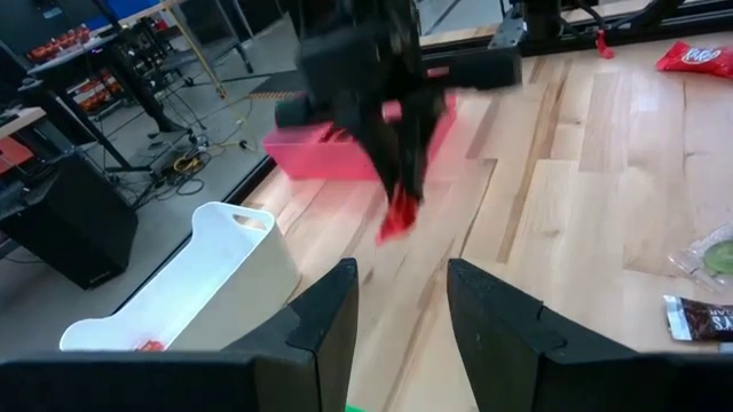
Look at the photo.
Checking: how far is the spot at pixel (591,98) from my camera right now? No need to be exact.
48 cm

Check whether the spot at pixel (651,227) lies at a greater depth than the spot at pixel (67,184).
no

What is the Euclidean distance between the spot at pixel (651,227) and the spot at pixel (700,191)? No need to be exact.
6 cm

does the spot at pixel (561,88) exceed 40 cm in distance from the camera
yes

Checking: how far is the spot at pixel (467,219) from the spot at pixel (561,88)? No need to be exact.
27 cm

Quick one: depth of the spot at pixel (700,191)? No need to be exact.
32 cm

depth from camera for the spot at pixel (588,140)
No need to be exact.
42 cm

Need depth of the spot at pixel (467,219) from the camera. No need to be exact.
39 cm

